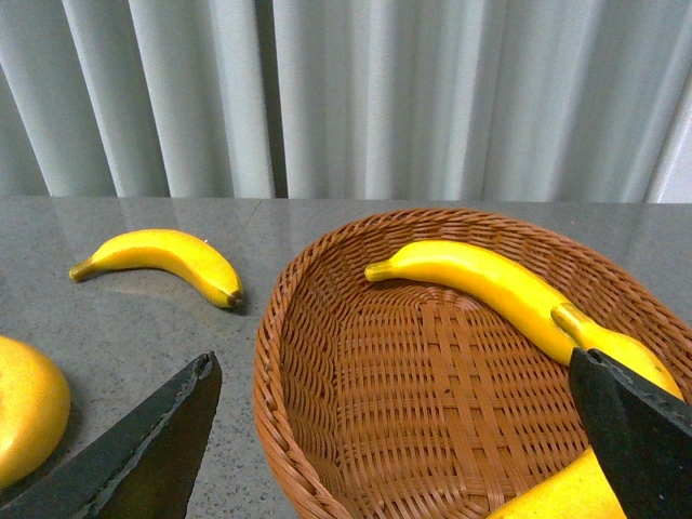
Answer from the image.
the spot at (404,165) distance from viewpoint (centimetres) = 63.5
the spot at (616,435) distance from viewpoint (centimetres) = 8.6
the spot at (487,20) distance from viewpoint (centimetres) = 51.7
the spot at (391,17) distance from viewpoint (centimetres) = 52.1
the spot at (142,433) distance from viewpoint (centimetres) = 7.2
the spot at (601,72) distance from viewpoint (centimetres) = 56.2
est. distance the spot at (601,72) to the spot at (487,20) (centimetres) = 17.8
the spot at (315,21) z distance from camera (centimetres) = 53.1
